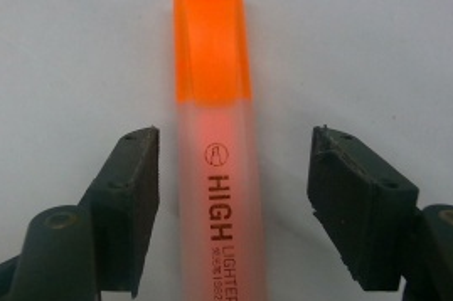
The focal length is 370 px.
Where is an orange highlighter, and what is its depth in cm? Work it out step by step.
Position in the image: (221, 207)
Endpoints: (178, 164), (254, 159)
Size in pixels = sqrt((254 - 178)**2 + (164 - 159)**2) = 76 px
Real size ~ 2.3 cm
Depth = focal length * real size / size in pixels = 370 * 2.3 / 76 = 11.2 cm
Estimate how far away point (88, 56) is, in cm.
15.0
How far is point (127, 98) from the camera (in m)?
0.149
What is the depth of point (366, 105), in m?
0.155
